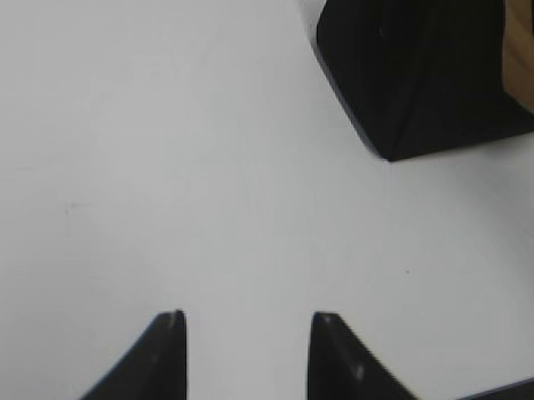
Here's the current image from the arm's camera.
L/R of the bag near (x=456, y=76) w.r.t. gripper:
Right
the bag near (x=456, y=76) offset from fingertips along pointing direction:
0.266 metres
